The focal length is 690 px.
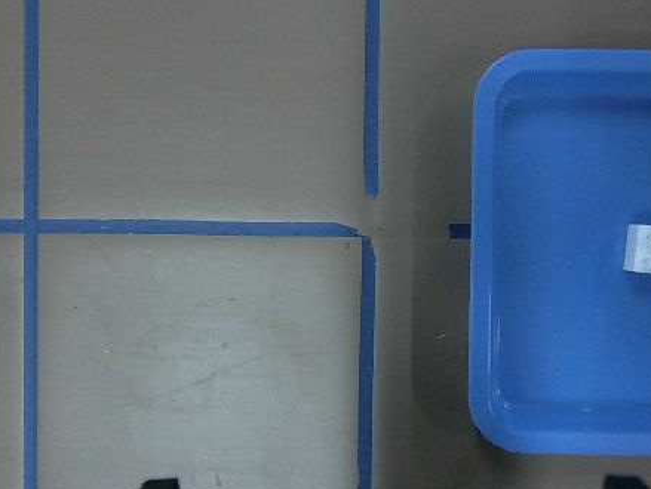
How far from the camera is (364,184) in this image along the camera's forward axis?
19.07 inches

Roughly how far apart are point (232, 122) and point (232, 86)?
25mm

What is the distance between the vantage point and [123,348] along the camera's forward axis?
19.60 inches

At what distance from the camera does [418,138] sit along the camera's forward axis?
0.481 meters

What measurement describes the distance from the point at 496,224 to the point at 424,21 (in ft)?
0.493

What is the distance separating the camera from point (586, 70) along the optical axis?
0.441 m

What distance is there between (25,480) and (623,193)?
473mm

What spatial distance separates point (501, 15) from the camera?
0.474 m

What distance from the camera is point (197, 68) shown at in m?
0.488

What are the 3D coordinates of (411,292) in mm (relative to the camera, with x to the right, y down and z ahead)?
(61, 34, 485)

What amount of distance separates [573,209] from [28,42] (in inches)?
15.84

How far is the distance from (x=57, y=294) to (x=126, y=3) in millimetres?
213

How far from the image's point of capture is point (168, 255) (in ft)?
1.619

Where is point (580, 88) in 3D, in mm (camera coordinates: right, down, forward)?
(175, -107, 466)

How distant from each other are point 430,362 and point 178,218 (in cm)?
20.6

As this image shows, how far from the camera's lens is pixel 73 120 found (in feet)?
1.619

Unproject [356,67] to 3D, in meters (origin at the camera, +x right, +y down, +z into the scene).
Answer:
(0.022, -0.124, 0.481)

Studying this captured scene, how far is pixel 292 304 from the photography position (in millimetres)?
490
